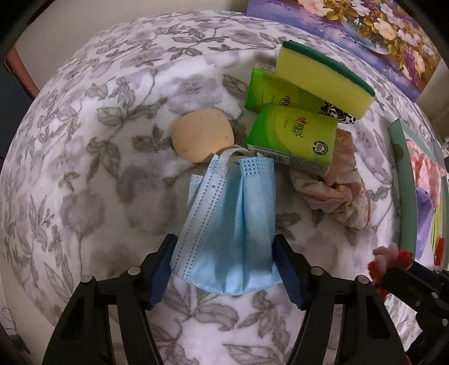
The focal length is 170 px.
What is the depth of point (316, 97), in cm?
10.5
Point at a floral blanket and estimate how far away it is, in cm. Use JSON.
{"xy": [112, 196], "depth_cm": 12.5}
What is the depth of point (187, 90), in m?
0.156
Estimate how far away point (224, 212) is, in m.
0.104
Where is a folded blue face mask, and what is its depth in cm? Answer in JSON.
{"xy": [233, 225], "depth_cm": 10.1}
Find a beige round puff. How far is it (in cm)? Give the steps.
Location: (202, 135)
Edge pixels: (174, 149), (229, 122)
Span in pixels = sqrt((229 - 174)^2 + (149 - 122)^2) = 61 px
Real span: about 4.8 cm
Distance = focal length * real span / span in pixels = 170 * 4.8 / 61 = 13.4 cm
